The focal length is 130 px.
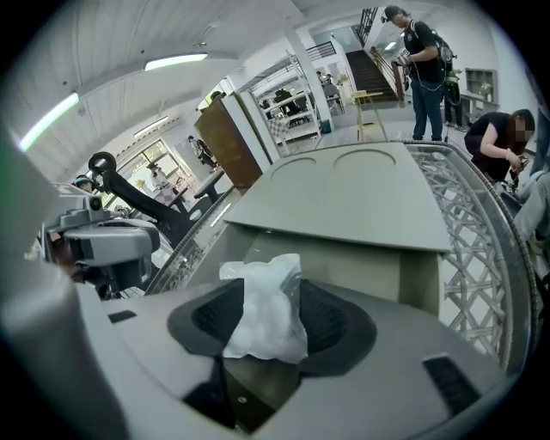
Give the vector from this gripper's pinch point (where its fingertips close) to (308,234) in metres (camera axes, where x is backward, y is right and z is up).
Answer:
(-0.004, 0.038, 0.039)

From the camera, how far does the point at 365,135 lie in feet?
5.699

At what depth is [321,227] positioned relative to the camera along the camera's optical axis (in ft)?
0.353

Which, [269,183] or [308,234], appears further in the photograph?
[269,183]

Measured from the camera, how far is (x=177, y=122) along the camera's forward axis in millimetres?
3739

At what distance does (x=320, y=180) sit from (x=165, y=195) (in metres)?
1.576

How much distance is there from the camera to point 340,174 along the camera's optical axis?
0.143m

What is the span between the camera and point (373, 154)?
0.141 m

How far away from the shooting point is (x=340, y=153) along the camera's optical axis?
175mm

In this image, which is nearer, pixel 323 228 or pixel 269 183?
pixel 323 228

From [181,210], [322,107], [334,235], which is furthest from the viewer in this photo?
[322,107]

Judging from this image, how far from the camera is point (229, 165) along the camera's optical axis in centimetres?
33.7

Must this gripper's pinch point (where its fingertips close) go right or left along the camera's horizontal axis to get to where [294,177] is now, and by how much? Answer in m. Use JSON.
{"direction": "right", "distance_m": 0.037}

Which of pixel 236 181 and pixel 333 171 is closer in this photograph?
pixel 333 171

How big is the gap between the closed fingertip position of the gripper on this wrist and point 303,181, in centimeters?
12.6

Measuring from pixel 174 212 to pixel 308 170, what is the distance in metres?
0.925

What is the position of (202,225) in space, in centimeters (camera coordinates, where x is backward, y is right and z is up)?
(-33.1, -19.6, -2.2)

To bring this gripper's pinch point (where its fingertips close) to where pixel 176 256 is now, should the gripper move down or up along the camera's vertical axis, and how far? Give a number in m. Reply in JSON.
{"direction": "down", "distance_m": 0.046}

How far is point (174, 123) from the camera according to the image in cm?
369.0

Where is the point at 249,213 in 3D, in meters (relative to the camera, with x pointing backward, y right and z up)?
(-0.169, -0.032, 0.005)

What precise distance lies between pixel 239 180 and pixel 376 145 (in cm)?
33.6

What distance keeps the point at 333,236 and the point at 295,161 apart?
170mm

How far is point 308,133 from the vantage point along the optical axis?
8.469 ft

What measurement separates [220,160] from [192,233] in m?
0.220

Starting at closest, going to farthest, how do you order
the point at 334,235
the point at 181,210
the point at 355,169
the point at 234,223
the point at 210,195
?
1. the point at 334,235
2. the point at 355,169
3. the point at 234,223
4. the point at 210,195
5. the point at 181,210

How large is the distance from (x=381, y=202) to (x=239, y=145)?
27.6cm

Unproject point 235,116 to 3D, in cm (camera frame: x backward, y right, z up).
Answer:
(-21.2, -7.6, 19.9)
